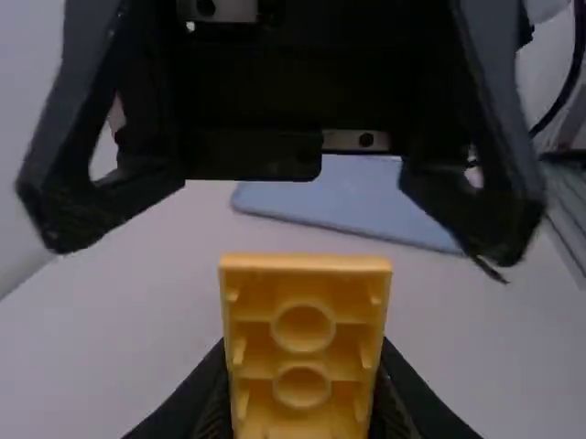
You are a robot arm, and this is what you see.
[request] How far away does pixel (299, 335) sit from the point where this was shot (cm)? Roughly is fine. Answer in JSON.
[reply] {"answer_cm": 7}
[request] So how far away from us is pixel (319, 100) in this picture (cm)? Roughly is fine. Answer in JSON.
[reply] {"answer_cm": 13}
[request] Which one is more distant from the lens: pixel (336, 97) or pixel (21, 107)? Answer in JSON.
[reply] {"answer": "pixel (21, 107)"}
